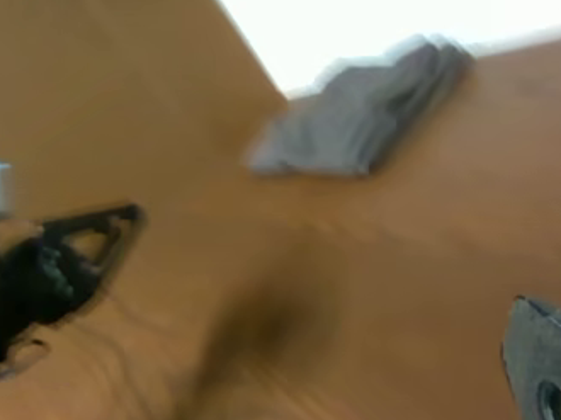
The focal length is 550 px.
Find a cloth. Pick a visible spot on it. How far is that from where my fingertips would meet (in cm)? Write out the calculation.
Where the fingertips would meet: pixel (226, 345), depth ≈ 9.5 cm
Cloth: pixel (337, 135), depth ≈ 73.6 cm
Ahead = object depth - fingertip depth = 73.6 - 9.5 = 64.1 cm
Right of the fingertips ≈ 14.6 cm
Down from the fingertips ≈ -4.4 cm
Distance = √(ahead² + right² + down²) = √(64.1² + 14.6² + (-4.4)²) = 65.9 cm
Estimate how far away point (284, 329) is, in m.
0.496
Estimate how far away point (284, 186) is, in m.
0.780
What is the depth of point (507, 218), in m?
0.432
